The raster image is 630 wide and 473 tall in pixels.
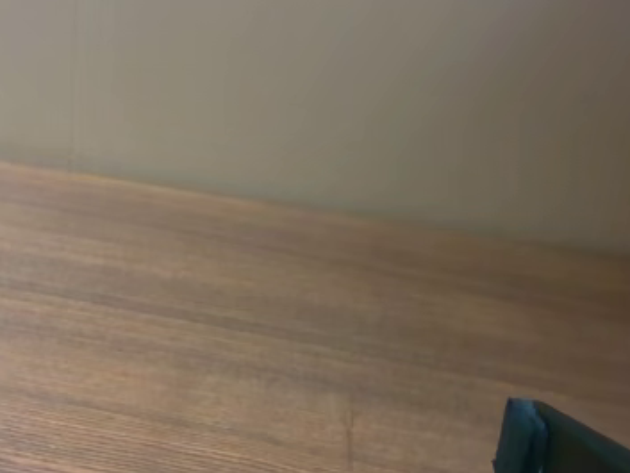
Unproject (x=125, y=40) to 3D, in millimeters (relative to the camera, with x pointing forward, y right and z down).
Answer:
(554, -190, -198)

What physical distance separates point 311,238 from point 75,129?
280mm

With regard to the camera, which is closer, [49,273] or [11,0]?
[49,273]

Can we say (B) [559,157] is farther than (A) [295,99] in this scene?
Yes

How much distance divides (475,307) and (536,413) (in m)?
0.431

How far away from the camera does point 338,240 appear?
577 mm

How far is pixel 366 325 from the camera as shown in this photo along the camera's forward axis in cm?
45.8

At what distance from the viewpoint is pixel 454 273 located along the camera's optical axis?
1.844ft

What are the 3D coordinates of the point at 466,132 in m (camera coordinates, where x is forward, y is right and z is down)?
(0.615, 0.152, -0.107)

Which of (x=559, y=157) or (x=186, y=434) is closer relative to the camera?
(x=186, y=434)

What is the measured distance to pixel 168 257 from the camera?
1.599 feet

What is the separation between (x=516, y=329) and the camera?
0.497m

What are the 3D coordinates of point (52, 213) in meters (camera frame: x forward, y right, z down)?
(0.513, -0.246, -0.021)

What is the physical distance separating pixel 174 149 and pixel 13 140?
0.590 ft

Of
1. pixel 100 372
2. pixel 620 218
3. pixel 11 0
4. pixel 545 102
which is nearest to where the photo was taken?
pixel 100 372

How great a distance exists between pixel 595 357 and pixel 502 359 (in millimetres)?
82

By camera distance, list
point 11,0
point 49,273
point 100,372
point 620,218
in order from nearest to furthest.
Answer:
point 100,372
point 49,273
point 11,0
point 620,218

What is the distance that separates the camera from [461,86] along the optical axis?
0.593 metres

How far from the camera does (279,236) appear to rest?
56.1 cm

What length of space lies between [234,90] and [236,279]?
214mm

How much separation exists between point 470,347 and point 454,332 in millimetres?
18

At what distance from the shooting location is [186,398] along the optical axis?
13.75 inches

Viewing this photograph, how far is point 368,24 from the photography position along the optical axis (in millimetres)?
561
